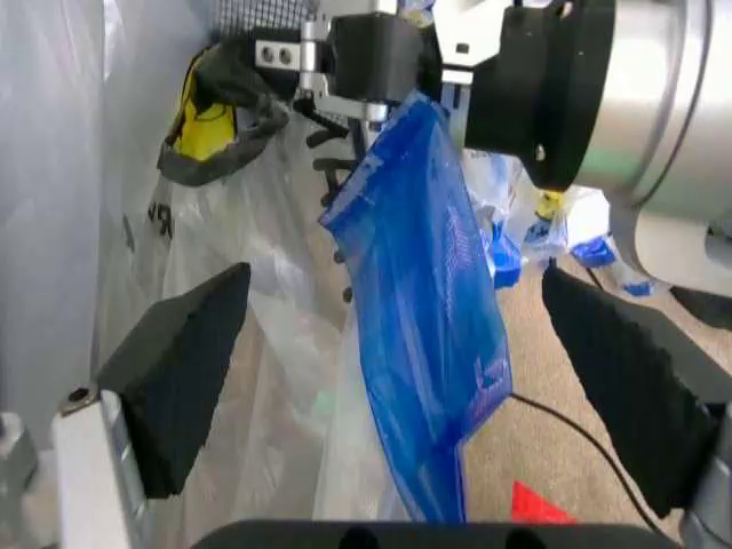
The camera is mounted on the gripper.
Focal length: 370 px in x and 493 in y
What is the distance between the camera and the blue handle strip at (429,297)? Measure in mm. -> Around 119 millimeters.
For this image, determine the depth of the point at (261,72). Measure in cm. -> Around 19.5 centimeters.
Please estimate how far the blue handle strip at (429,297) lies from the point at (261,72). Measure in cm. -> Around 13.8 centimeters.
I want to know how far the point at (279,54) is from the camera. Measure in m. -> Around 0.193 meters.
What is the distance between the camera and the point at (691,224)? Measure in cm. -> Around 15.8 centimeters.
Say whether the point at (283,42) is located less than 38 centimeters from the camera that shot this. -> Yes.
